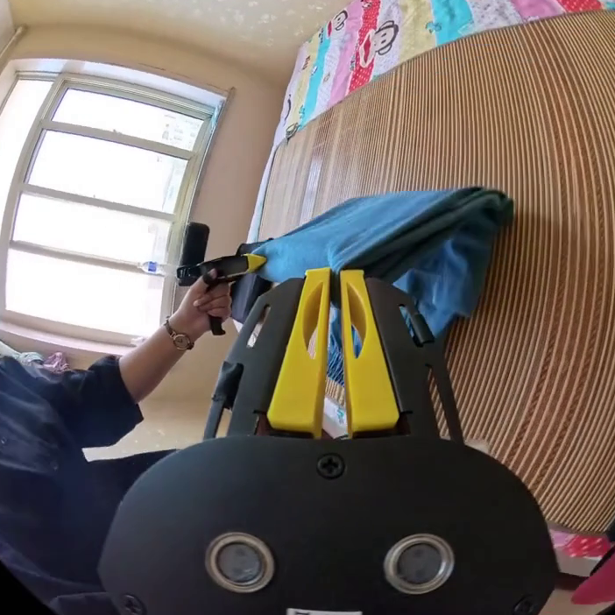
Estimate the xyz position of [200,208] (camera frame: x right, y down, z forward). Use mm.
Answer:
(-652, -567, 1313)

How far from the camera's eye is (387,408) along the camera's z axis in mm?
64

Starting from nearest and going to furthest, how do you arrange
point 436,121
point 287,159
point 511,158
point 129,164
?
point 511,158
point 436,121
point 287,159
point 129,164

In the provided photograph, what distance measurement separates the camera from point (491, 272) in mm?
253

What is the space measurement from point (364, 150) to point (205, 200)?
1.146 meters

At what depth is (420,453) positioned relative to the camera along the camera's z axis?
0.048 meters

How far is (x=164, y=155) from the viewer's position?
1272 millimetres

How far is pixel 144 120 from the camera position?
114.5cm

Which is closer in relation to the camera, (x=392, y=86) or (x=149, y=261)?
(x=392, y=86)

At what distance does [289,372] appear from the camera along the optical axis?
7.4 centimetres

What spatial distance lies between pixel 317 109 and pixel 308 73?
1.205ft

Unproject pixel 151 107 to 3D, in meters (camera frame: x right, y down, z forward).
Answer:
(-1.134, -1.316, 1.132)

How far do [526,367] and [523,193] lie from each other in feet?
0.711

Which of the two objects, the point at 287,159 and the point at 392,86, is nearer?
the point at 392,86

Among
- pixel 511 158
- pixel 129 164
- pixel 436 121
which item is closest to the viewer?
pixel 511 158

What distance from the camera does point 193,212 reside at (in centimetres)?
129.7

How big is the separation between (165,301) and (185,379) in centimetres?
53.7

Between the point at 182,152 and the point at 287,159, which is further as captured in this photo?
the point at 182,152

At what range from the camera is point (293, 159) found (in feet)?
2.694

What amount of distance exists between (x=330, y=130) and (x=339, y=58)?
15.03 inches

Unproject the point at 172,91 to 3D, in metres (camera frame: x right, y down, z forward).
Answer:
(-0.967, -1.394, 1.095)

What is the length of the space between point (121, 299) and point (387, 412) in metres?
1.737

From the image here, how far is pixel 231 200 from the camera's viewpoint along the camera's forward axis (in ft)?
4.519
